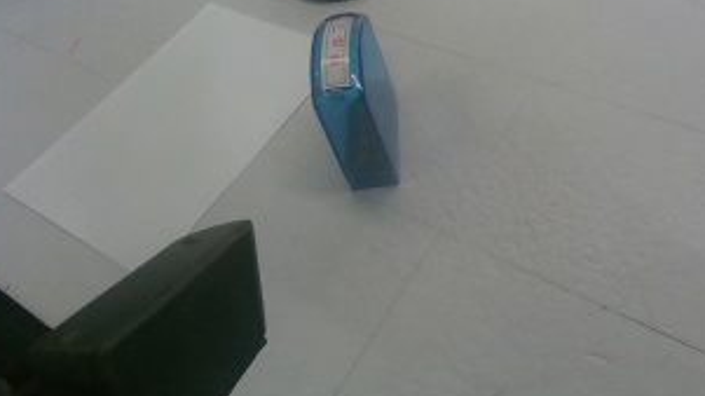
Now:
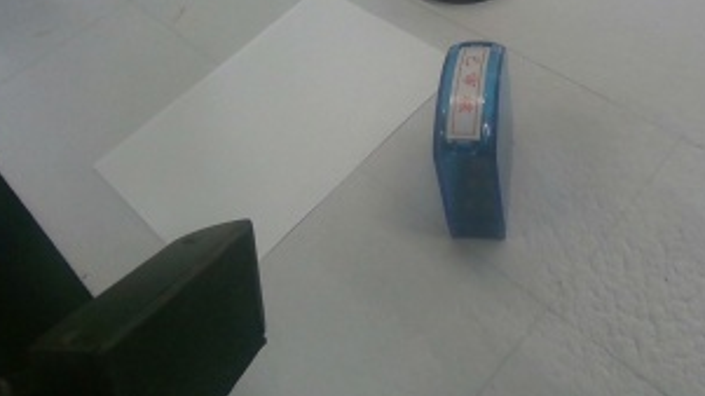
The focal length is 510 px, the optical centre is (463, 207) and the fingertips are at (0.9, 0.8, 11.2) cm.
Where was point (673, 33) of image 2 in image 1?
[524, 1]
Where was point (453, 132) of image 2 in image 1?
[327, 84]
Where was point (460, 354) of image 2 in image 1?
[370, 282]
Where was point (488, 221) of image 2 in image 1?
[378, 168]
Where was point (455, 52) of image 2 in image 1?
[323, 25]
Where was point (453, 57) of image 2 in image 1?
[321, 29]
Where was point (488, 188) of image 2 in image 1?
[373, 139]
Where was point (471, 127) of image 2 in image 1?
[342, 77]
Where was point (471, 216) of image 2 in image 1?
[364, 167]
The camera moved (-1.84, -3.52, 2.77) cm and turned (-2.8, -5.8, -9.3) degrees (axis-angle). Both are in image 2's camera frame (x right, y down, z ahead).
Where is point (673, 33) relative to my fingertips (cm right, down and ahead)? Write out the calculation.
In image 1: (524, 1)
Lens distortion: small
Without the rotation = (524, 1) rotated by (2.8, 5.8, 9.3) degrees = (615, -16)
Disparity in x = 615 - 673 = -58 px
Pixels from centre = 615 - 463 = 152 px
Depth = (focal length * move right - pixels from centre * move ahead) / disparity = (510 * (-1.84) - 152 * 2.77) / (-58) = (-938.4 - 421.04) / (-58) = -1359.44 / (-58) = 23.4 cm
Right of the camera = (x - centre x) * depth / focal length = (673 - 463) * 23.4 / 510 = 9.6 cm
Down from the camera = (y - centre y) * depth / focal length = (33 - 207) * 23.4 / 510 = -8.0 cm
From the fingertips = (right, down, depth) - fingertips = (9.6, -8.0, 23.4) - (0.9, 0.8, 11.2) = (8.7, -8.8, 12.2) cm
Between the fingers? no
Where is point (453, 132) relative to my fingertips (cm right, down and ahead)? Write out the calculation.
In image 1: (327, 84)
Lens distortion: small
Without the rotation = (327, 84) rotated by (2.8, 5.8, 9.3) degrees = (403, 44)
Disparity in y = 44 - 132 = -88 px
Pixels from centre = 44 - 207 = -163 px
Depth = (focal length * move down - pixels from centre * move ahead) / disparity = (510 * (-3.52) - (-163) * 2.77) / (-88) = (-1795.2 - (-451.51)) / (-88) = -1343.69 / (-88) = 15.3 cm
Right of the camera = (x - centre x) * depth / focal length = (453 - 463) * 15.3 / 510 = -0.3 cm
Down from the camera = (y - centre y) * depth / focal length = (132 - 207) * 15.3 / 510 = -2.2 cm
From the fingertips = (right, down, depth) - fingertips = (-0.3, -2.2, 15.3) - (0.9, 0.8, 11.2) = (-1.2, -3.0, 4.1) cm
Between the fingers? no
